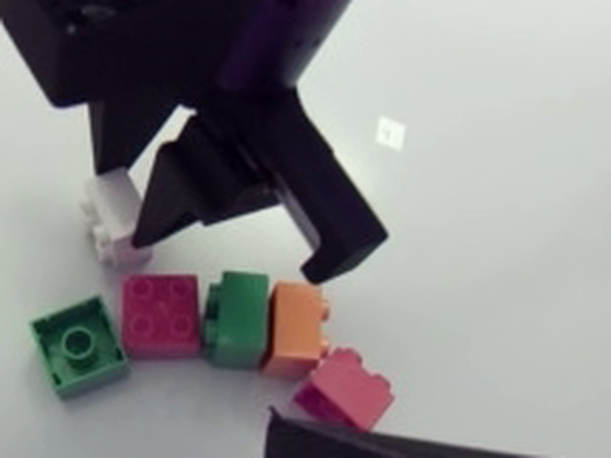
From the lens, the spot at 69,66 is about 0.141 meters away.
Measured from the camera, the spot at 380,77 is 0.366 meters away.
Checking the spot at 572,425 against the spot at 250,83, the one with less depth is the spot at 250,83.
